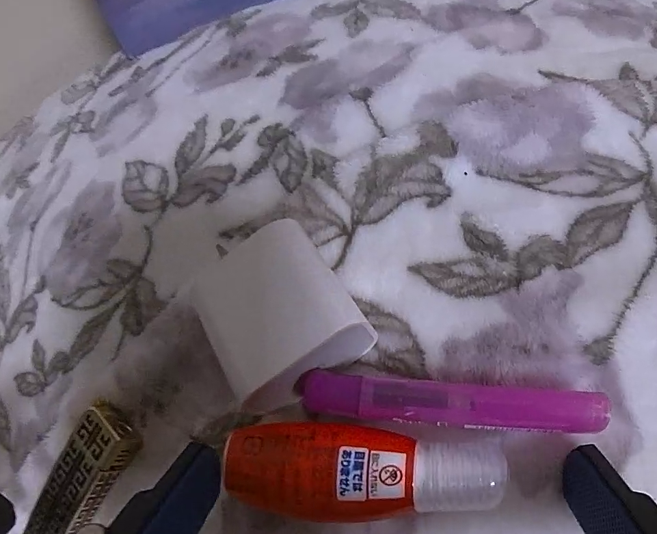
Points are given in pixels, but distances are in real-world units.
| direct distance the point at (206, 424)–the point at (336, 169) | 98 mm. |
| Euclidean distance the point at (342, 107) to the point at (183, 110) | 94 mm. |
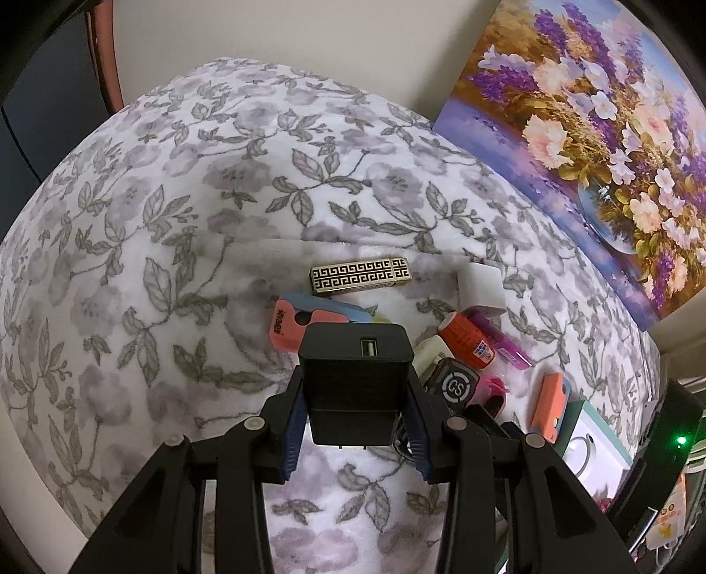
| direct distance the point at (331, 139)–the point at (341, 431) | 306 mm. |
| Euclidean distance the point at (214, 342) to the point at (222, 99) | 362 mm. |
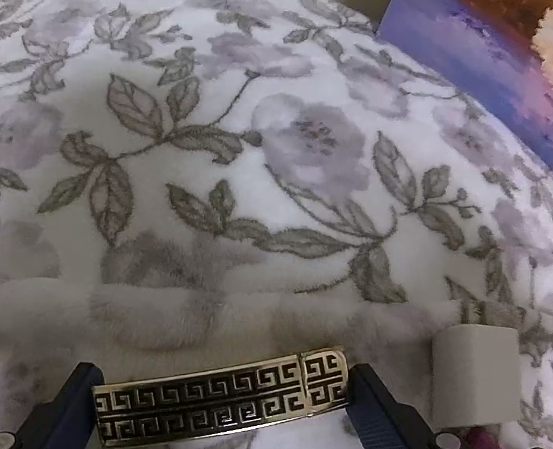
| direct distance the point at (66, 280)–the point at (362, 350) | 123 mm. |
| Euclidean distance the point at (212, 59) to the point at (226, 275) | 144 mm. |
